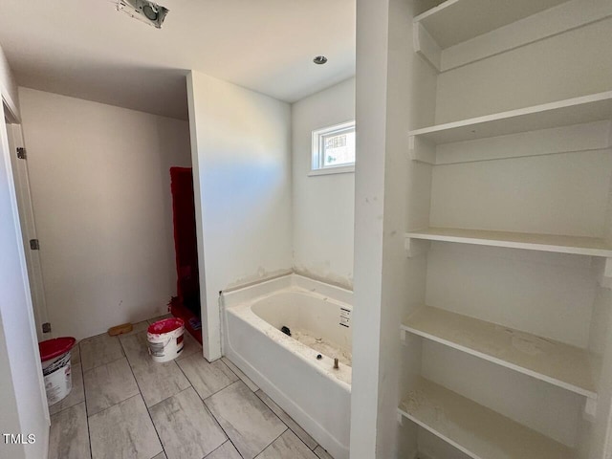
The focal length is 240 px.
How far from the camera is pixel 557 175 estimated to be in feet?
2.87

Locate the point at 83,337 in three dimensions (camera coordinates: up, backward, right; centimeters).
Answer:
(-110, -248, -227)

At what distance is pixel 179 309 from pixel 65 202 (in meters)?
1.52

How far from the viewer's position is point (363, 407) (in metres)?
1.06

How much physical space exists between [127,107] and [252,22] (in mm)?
2047

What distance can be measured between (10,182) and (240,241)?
1.42 metres

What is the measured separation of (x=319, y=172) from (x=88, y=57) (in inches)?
72.4

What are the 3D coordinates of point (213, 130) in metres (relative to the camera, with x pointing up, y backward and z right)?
(0.82, -2.00, -0.76)

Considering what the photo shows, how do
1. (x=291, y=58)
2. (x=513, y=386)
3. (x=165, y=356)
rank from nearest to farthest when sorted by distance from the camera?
1. (x=513, y=386)
2. (x=291, y=58)
3. (x=165, y=356)

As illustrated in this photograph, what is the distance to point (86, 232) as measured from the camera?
8.06 ft

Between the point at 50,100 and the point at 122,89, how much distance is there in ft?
2.36

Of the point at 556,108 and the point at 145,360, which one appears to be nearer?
the point at 556,108

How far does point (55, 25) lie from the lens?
51.1 inches

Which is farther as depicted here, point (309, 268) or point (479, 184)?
point (309, 268)

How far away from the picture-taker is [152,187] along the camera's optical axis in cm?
284

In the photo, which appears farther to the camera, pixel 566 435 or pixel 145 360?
pixel 145 360

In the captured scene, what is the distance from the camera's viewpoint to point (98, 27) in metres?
1.33

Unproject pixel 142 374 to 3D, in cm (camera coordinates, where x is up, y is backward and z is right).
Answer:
(-119, -199, -134)

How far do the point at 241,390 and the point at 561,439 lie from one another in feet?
5.78

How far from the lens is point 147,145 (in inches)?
109

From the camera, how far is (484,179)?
103 cm

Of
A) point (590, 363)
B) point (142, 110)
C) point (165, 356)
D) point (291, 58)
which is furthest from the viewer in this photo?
point (142, 110)

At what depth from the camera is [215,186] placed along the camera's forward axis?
2.04 m
